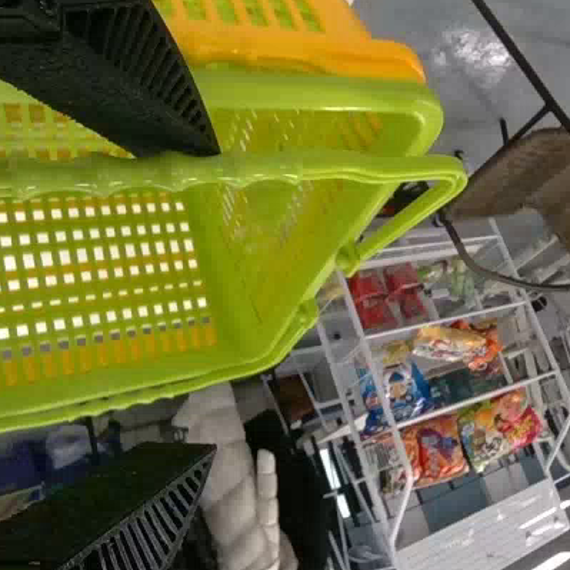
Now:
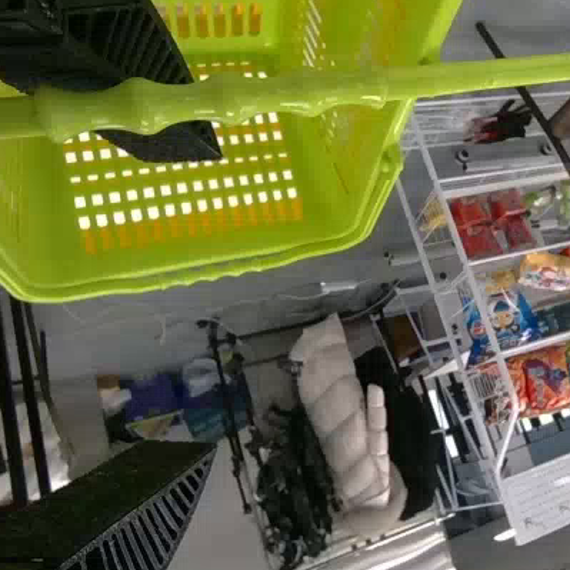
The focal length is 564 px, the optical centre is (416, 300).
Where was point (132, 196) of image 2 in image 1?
[41, 328]
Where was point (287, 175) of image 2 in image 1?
[202, 302]
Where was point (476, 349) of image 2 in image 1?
[371, 420]
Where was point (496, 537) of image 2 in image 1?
out of view
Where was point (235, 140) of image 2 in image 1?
[150, 270]
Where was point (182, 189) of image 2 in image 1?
[94, 320]
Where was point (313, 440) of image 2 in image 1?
[196, 512]
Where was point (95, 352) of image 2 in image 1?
out of view
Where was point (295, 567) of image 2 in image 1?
out of view
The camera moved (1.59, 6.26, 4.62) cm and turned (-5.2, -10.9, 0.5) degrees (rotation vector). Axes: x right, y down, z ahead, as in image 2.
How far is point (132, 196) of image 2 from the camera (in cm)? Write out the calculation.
In image 1: (41, 328)
Lens distortion: small
Corrected for the turn = (41, 328) rotated by (5.2, 10.9, -0.5) degrees = (180, 279)
Disparity in y = 279 − 196 = 83 px
Pixels from centre = 279 − 300 = -21 px
Depth = (focal length × move down − pixels from centre × move ahead) / disparity = (564 × 6.26 − (-21) × 4.62) / 83 = (3530.64 − (-97.02)) / 83 = 3627.66 / 83 = 43.7 cm
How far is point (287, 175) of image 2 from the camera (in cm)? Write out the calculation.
In image 1: (202, 302)
Lens distortion: small
Corrected for the turn = (202, 302) rotated by (5.2, 10.9, -0.5) degrees = (317, 253)
Disparity in y = 253 − 175 = 78 px
Pixels from centre = 253 − 300 = -47 px
Depth = (focal length × move down − pixels from centre × move ahead) / disparity = (564 × 6.26 − (-47) × 4.62) / 78 = (3530.64 − (-217.14)) / 78 = 3747.78 / 78 = 48.0 cm
